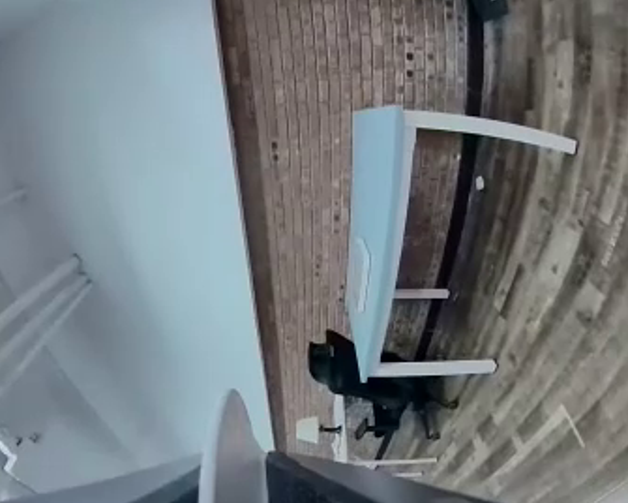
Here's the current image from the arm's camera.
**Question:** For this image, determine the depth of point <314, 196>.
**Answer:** 1.85 meters or so.

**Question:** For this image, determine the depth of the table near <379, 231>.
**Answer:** 1.16 meters or so.

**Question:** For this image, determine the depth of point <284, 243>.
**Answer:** 1.98 meters or so.

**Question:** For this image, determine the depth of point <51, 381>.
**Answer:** 1.53 meters or so.

